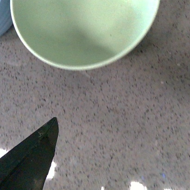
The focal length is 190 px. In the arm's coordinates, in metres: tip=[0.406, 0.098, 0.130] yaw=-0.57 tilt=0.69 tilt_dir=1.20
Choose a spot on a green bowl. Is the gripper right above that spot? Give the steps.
Green bowl: pixel (85, 14)
Where the gripper would land: (137, 116)
Gap right in the image ~ -0.061 m
Gap up in the image ~ 0.118 m
Image right, in the arm's axes = (cos(yaw), sin(yaw)) = (cos(-0.57), sin(-0.57)) = (0.842, -0.540)
Image up, in the arm's axes = (-sin(yaw), cos(yaw)) = (0.540, 0.842)
Move = gap right * image right + gap up * image up = -0.061 * (0.842, -0.540) + 0.118 * (0.540, 0.842) = (0.012, 0.132) m
Goal = tip + move = (0.406, 0.098) + (0.012, 0.132) = (0.418, 0.230) m
Distance to move = sqrt(0.012**2 + 0.132**2) = 0.133 m
Lined up (within 0.02 m)? 0.133 >= 0.02, so no
